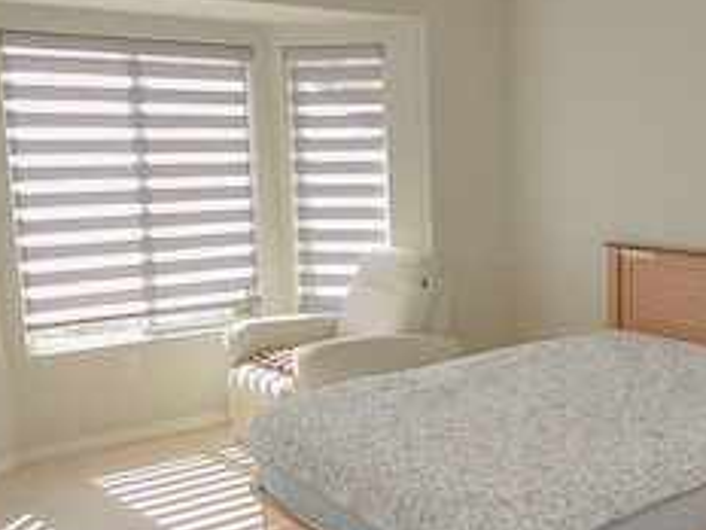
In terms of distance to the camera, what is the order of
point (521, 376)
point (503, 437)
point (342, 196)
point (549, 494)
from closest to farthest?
point (549, 494)
point (503, 437)
point (521, 376)
point (342, 196)

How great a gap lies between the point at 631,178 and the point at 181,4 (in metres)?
2.46

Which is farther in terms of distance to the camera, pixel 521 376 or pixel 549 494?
pixel 521 376

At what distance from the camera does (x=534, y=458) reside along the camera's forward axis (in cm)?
238

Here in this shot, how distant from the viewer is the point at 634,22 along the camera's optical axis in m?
3.98

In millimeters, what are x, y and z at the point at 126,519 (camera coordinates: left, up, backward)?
(899, -1048, -3653)

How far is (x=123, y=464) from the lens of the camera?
4.30 metres

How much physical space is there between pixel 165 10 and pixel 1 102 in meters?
0.90

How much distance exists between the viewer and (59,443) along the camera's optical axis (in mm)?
4524

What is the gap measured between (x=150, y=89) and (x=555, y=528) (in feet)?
11.2

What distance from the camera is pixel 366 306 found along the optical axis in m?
4.39

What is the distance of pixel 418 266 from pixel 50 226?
1880 millimetres

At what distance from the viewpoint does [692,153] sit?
3.78 meters

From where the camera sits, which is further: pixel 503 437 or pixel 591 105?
pixel 591 105

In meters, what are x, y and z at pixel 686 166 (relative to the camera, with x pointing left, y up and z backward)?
(-1.67, 0.49, -3.82)

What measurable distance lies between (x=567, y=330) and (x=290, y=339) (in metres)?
1.61

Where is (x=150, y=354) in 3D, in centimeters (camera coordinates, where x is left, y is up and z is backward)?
(103, -47, -465)

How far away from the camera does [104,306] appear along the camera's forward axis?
15.2 ft

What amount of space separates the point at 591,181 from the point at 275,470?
243cm

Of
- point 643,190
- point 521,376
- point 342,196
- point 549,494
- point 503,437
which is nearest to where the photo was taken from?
point 549,494

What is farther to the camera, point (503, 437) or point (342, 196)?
point (342, 196)

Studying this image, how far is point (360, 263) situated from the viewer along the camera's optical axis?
459 cm

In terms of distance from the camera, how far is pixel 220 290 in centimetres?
491
